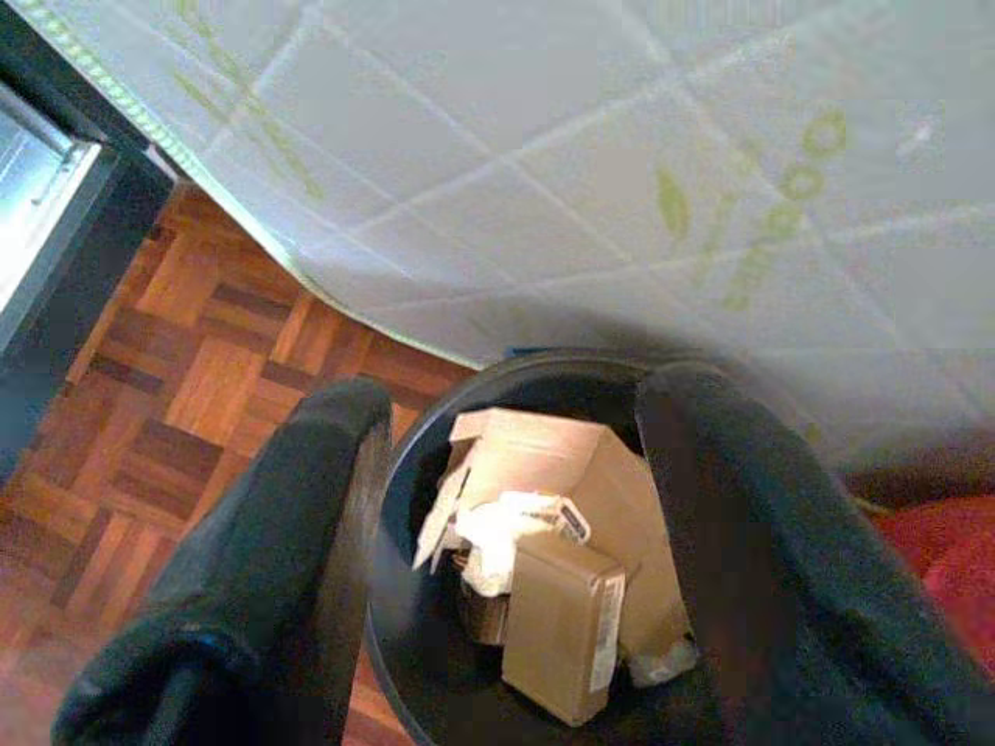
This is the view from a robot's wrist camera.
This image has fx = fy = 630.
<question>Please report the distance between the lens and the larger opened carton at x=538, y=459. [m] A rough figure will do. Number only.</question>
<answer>0.49</answer>
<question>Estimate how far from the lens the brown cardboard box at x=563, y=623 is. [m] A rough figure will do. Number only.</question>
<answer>0.48</answer>
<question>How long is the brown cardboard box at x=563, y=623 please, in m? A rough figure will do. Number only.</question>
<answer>0.13</answer>
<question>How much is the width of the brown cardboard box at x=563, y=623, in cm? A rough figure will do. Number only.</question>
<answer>9</answer>
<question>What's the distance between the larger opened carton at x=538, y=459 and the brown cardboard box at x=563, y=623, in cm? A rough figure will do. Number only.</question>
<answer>13</answer>
